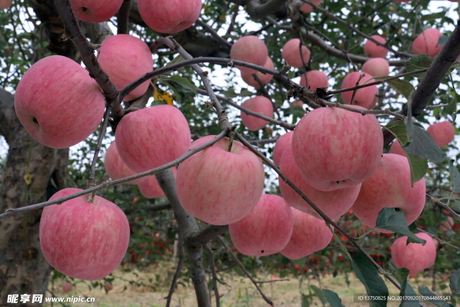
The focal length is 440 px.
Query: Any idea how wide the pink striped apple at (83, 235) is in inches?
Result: About 3.3 in.
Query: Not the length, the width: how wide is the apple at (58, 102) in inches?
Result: About 3.3 in.
